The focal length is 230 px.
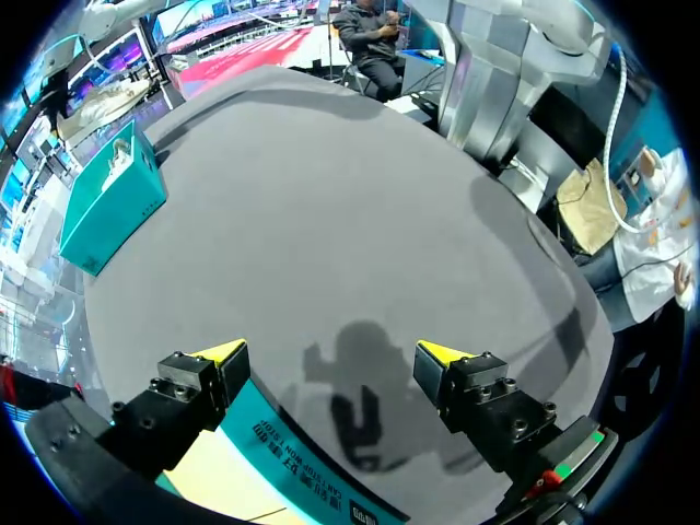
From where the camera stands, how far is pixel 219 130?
19.67 inches

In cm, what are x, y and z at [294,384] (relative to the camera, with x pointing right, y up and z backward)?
(-6.4, -16.4, -27.4)

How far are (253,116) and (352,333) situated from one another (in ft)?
1.982

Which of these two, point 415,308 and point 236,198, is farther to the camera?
point 236,198

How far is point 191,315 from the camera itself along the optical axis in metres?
0.308

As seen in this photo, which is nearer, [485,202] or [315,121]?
[485,202]

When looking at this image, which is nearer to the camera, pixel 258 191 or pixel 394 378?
pixel 394 378

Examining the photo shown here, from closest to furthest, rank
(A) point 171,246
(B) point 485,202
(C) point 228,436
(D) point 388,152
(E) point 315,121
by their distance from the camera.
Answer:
(C) point 228,436, (A) point 171,246, (B) point 485,202, (D) point 388,152, (E) point 315,121

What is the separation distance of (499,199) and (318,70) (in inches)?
120.22

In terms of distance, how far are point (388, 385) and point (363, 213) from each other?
10.53 inches

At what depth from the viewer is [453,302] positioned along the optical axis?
31.7cm

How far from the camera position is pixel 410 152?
0.442 meters

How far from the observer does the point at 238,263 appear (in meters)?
0.344

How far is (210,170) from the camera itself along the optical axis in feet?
1.423

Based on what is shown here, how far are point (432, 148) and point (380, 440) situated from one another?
1.837 feet

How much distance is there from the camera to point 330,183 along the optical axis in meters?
0.406

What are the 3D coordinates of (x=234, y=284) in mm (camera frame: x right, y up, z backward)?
(-167, -36, -330)

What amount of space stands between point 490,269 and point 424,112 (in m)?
0.915

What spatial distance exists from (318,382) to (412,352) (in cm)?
13.3

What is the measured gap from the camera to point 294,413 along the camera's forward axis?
0.256 m

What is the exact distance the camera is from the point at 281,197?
0.394 meters

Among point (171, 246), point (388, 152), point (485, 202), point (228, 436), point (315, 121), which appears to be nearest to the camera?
point (228, 436)

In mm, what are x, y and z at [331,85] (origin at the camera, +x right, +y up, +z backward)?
(-34, 559, -580)
